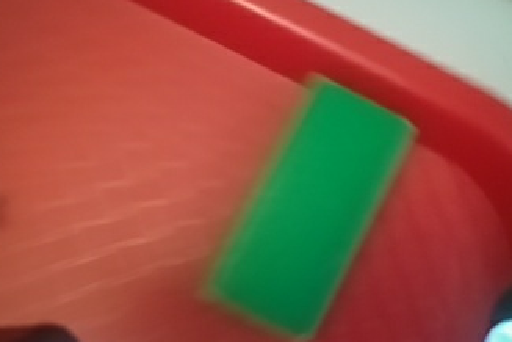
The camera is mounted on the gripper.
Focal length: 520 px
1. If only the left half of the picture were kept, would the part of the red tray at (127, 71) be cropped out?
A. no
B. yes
A
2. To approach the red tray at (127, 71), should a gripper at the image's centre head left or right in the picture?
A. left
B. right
A
